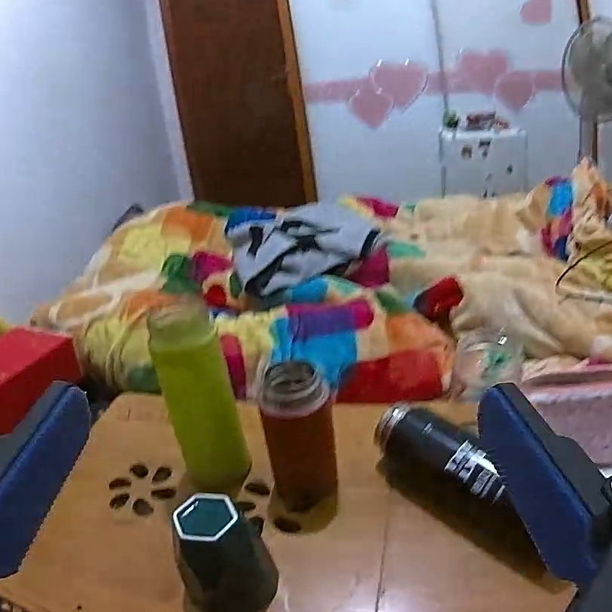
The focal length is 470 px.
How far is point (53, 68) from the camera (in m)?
1.835
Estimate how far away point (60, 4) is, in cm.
183.6
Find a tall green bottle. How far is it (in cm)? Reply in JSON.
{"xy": [187, 354], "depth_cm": 35.6}
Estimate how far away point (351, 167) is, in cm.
230.0
